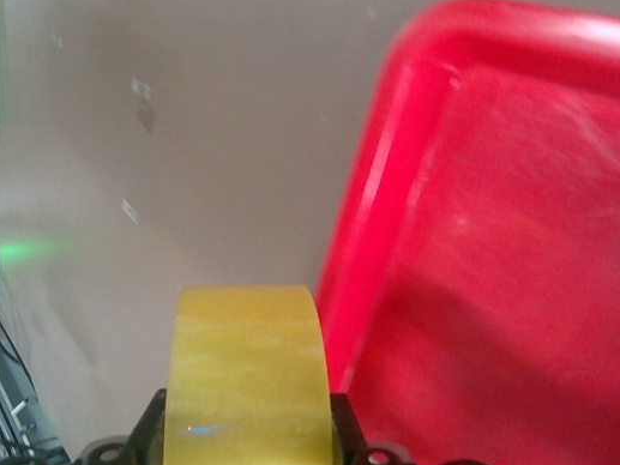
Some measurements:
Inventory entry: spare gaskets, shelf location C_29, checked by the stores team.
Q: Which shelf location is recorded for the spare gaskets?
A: The recorded shelf location is C_29.
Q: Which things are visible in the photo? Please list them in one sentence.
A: The photo shows a red plastic tray, a yellow curved object held between black parts, a pale surface with small white scraps and a green glow, and some cables at the lower left.
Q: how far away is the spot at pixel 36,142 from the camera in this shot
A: About 65.8 cm.
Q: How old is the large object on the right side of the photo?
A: The photo cannot show how old that object is.
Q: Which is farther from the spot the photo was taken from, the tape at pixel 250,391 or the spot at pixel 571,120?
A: The spot at pixel 571,120.
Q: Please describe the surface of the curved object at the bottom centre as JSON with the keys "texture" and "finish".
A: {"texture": "smooth", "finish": "shiny"}
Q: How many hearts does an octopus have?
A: An octopus has three hearts.
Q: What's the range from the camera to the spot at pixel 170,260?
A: About 44.1 cm.
